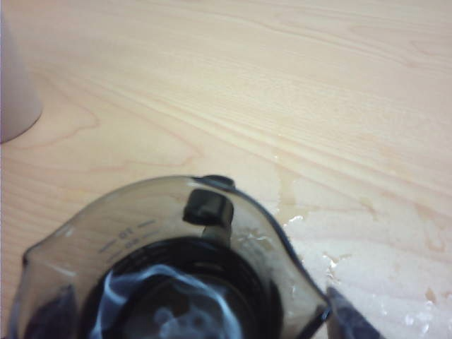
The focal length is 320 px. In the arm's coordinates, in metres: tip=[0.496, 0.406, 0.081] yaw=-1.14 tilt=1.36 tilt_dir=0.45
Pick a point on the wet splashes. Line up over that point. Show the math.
Wet splashes: pixel (311, 233)
Going straight down, the gripper lands at: (205, 313)
Offset right in the image ≈ 0.043 m
Offset up in the image ≈ 0.040 m
Image right, in the arm's axes = (cos(yaw), sin(yaw)) = (cos(-1.14), sin(-1.14)) = (0.418, -0.909)
Image up, in the arm's axes = (-sin(yaw), cos(yaw)) = (0.909, 0.418)
Move = offset right × image right + offset up × image up = 0.043 × (0.418, -0.909) + 0.040 × (0.909, 0.418) = (0.054, -0.022) m
Target = tip + move = (0.496, 0.406) + (0.054, -0.022) = (0.550, 0.384) m
Length of the move = √(0.054² + (-0.022)²) = 0.058 m
Already lined up (within 0.02 m)? 0.058 ≥ 0.02, so no
